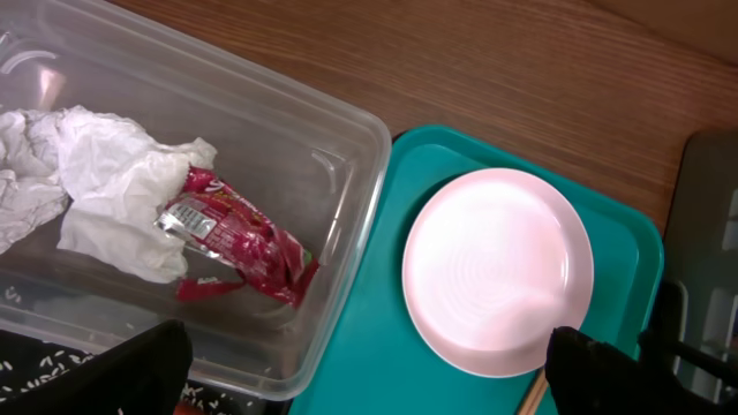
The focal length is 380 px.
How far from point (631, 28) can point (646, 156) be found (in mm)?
138

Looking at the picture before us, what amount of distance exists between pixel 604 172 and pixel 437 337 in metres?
0.24

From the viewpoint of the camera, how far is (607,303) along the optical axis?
0.37m

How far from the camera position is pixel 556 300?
35.8 centimetres

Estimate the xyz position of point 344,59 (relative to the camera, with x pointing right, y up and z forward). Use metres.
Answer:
(-0.024, 0.136, 0.341)

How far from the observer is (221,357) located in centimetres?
29.3

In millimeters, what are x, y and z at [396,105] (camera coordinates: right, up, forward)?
(24, 95, 348)

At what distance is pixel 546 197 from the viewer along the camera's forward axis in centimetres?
35.0

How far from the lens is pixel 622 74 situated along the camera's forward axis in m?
0.39

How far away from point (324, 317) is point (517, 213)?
0.21m

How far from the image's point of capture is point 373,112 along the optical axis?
0.34 metres

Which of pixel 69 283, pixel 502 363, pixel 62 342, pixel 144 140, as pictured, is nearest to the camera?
pixel 62 342

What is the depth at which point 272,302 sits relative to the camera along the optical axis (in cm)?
31.4

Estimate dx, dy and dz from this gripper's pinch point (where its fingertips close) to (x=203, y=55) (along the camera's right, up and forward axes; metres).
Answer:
(-0.099, 0.125, 0.127)

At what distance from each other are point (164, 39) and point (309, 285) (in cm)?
20.5

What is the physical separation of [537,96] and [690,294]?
0.24m

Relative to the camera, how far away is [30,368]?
11.17 inches

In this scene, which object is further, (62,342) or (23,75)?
(23,75)

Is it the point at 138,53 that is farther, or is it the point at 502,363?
the point at 502,363

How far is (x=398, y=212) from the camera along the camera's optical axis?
0.34m

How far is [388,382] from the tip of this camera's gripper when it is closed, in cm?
26.7

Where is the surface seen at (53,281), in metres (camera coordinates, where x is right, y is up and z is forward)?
(-0.243, -0.056, 0.284)

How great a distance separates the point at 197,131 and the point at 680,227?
18.63 inches

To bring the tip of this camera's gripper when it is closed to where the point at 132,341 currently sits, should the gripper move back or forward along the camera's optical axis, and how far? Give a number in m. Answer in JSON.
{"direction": "back", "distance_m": 0.017}

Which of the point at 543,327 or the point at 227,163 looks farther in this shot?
the point at 543,327

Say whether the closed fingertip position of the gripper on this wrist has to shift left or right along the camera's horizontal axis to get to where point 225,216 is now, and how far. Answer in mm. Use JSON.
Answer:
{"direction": "left", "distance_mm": 97}

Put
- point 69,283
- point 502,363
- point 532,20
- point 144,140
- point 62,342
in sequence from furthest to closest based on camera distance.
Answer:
point 532,20 → point 502,363 → point 69,283 → point 144,140 → point 62,342
